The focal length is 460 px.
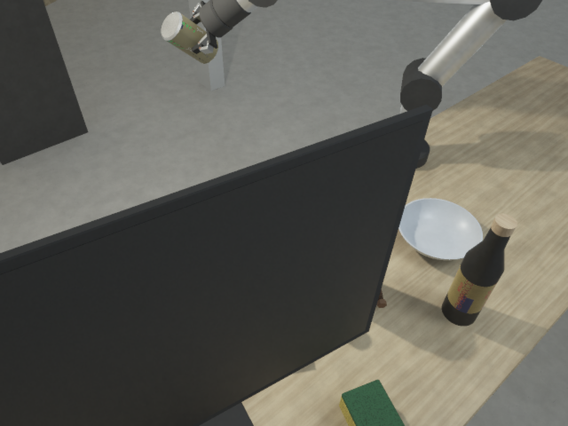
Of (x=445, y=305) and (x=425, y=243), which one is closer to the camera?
(x=445, y=305)

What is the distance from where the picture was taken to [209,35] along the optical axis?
997mm

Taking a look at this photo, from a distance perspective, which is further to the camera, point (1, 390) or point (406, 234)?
point (406, 234)

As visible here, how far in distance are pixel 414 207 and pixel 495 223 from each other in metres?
0.310

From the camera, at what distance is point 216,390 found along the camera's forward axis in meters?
0.499

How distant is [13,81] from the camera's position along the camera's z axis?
201.0 cm

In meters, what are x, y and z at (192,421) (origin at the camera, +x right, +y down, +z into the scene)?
(-0.103, 0.233, 0.517)

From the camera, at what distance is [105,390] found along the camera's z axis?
1.280ft

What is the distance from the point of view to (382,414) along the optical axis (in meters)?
0.646

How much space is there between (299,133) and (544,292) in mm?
1710

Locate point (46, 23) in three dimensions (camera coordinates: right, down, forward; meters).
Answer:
(-1.013, -0.808, 1.967)

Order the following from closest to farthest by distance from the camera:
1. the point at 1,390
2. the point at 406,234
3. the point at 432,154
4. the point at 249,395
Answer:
1. the point at 1,390
2. the point at 249,395
3. the point at 406,234
4. the point at 432,154

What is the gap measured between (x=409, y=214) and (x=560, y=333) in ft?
3.455

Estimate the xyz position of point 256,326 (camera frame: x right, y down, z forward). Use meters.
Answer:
(-0.027, 0.112, 0.455)

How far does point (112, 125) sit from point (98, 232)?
7.681ft

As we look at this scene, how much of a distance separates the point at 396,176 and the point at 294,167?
0.121 metres

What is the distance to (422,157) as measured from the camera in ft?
3.506

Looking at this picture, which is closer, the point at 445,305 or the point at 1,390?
the point at 1,390

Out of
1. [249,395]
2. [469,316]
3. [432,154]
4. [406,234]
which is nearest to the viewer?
[249,395]

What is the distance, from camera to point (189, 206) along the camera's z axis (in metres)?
0.305

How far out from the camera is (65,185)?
82.50 inches

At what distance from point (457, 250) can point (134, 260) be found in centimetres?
74.1

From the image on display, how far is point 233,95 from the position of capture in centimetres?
266.3
